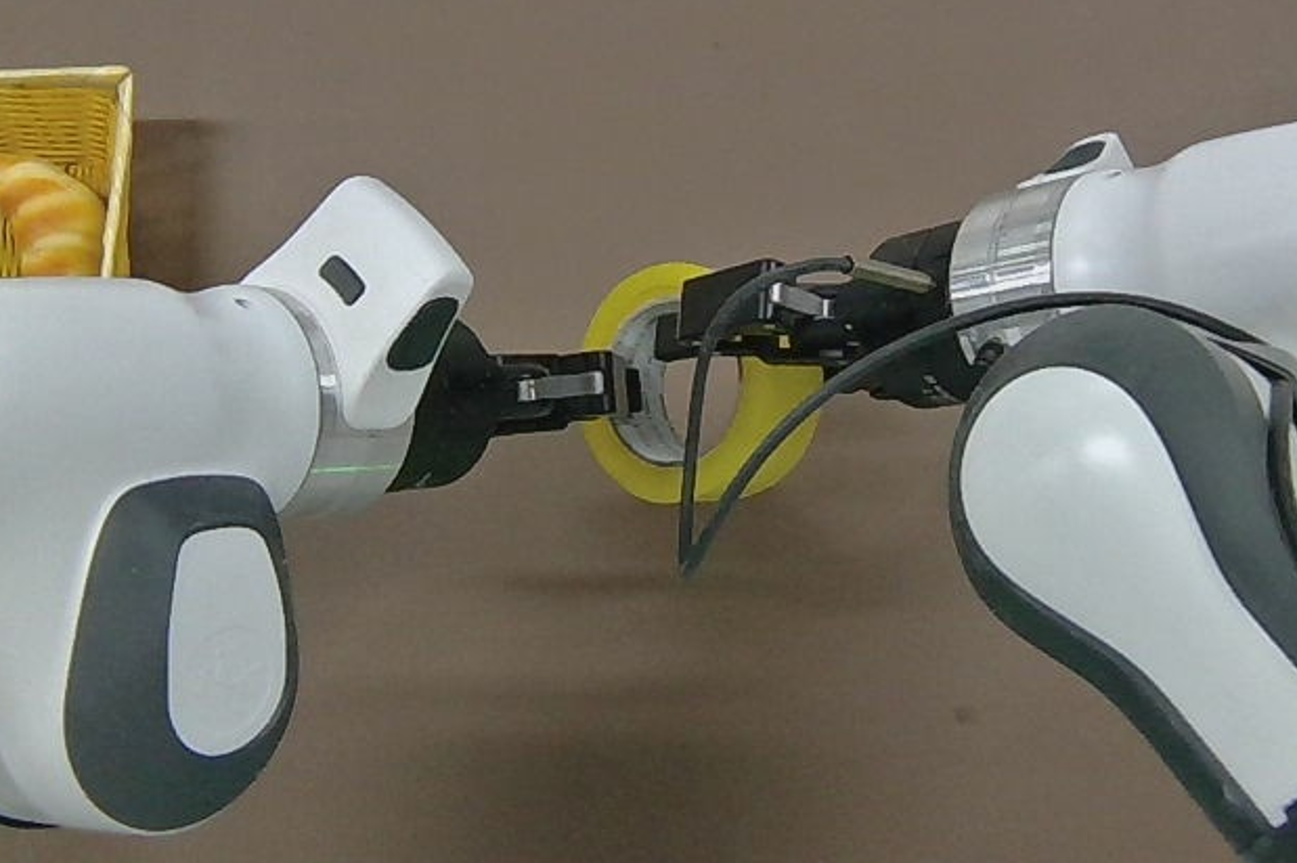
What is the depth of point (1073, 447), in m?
0.398
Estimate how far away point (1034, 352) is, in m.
0.422
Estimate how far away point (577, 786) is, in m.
0.843
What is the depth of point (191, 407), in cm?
46.0
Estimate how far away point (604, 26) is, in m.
0.906
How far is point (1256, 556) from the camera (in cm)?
37.3
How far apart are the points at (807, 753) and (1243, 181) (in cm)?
50.0
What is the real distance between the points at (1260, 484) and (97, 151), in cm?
71.0
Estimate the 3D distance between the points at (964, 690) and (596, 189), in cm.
37.6
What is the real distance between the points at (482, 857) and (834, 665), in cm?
23.3
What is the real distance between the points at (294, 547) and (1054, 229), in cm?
53.2
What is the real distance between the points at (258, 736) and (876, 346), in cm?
27.5
